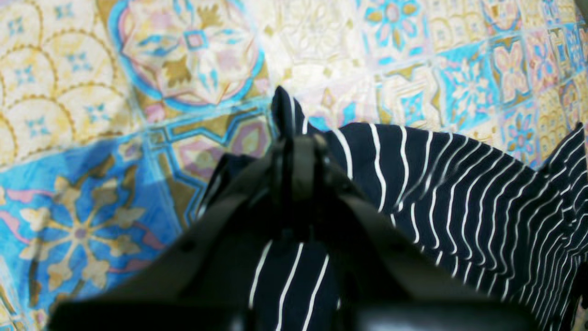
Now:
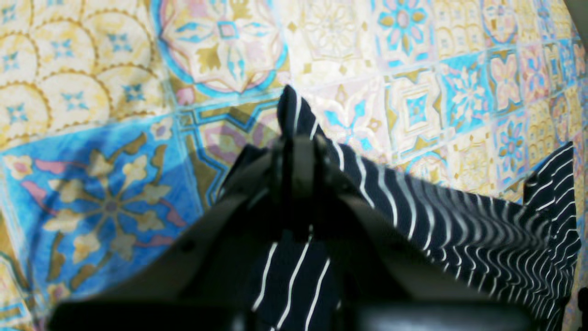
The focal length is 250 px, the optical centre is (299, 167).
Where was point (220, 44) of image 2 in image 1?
[188, 55]
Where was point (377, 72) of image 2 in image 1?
[367, 72]
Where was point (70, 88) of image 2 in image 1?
[32, 114]
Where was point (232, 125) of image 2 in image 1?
[209, 140]
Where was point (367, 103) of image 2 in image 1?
[357, 105]
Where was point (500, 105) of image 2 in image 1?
[506, 97]
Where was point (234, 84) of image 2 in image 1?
[208, 96]
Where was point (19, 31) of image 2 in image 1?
out of view
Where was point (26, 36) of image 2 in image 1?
out of view
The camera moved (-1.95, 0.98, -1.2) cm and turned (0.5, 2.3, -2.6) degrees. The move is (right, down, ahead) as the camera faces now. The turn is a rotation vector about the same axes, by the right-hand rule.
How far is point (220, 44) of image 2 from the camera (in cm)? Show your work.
In image 1: (188, 55)
Lens distortion: small
With the camera's turn undone = (188, 55) rotated by (-0.5, -2.3, 2.6) degrees = (182, 50)
Parallax in x = 182 - 220 = -38 px
Pixels from centre = 182 - 299 = -117 px
Depth = (focal length * move right - pixels from centre * move ahead) / parallax = (250 * (-1.95) - (-117) * (-1.2)) / (-38) = (-487.5 - 140.4) / (-38) = -627.9 / (-38) = 16.5 cm
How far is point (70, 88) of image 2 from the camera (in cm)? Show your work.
In image 1: (32, 114)
Lens distortion: too large to triangulate
Depth by eye ~ 13.6 cm
